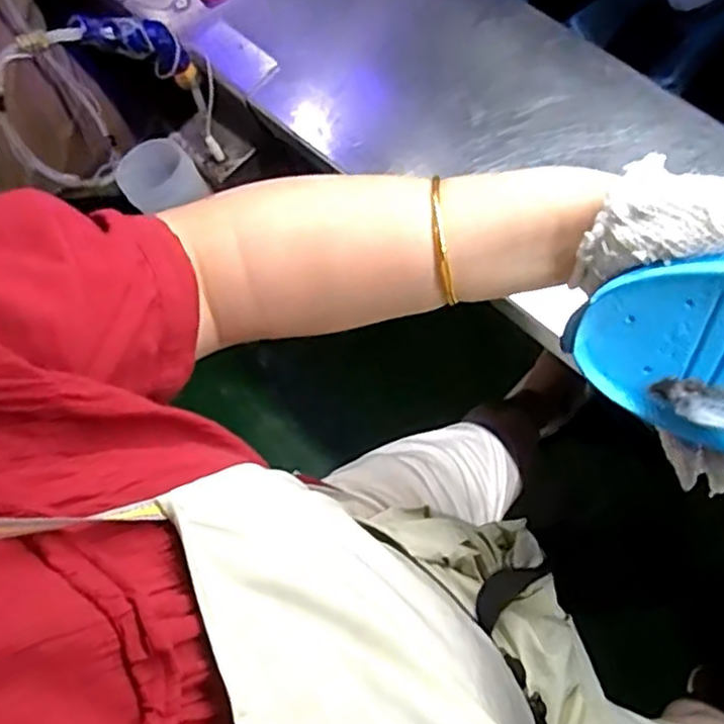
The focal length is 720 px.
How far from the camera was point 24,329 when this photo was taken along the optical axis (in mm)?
258

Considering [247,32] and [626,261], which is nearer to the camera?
[626,261]

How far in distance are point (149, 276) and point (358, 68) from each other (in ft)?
1.546

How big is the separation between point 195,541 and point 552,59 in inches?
22.36

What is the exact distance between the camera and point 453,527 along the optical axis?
0.478 meters

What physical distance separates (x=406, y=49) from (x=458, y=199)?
1.420ft

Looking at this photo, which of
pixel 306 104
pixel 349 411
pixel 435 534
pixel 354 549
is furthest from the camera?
pixel 349 411

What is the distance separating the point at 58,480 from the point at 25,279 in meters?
0.071

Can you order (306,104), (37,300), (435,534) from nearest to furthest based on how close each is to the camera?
(37,300)
(435,534)
(306,104)

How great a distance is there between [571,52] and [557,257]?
15.89 inches

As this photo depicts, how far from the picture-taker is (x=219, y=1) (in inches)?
30.80

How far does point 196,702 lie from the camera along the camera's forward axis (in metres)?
0.225

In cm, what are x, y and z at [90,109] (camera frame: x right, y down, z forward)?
(-33.8, -31.7, 98.0)

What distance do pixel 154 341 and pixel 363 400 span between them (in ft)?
3.418

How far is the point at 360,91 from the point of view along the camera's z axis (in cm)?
70.8

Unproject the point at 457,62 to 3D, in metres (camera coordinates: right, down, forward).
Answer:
(0.092, -0.280, 0.684)

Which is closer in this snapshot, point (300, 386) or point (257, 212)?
point (257, 212)

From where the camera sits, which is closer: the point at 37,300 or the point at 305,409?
the point at 37,300

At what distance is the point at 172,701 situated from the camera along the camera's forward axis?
0.714 feet

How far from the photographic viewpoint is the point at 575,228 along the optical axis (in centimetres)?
31.7

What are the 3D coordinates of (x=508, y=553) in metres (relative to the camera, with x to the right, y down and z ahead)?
(0.106, 0.139, 0.502)

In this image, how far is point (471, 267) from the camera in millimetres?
341

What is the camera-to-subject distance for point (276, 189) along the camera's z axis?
14.08 inches
